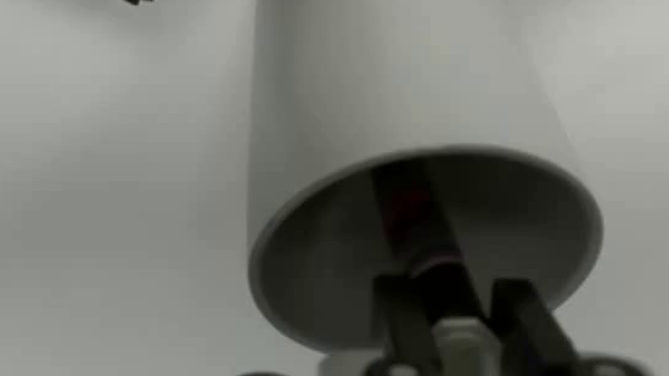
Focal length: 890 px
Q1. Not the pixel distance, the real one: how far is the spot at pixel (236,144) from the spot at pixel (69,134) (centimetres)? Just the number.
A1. 6.4

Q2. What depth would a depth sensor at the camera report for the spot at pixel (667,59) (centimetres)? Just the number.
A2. 34.5

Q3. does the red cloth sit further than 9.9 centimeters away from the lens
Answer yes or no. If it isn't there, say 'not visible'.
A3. not visible

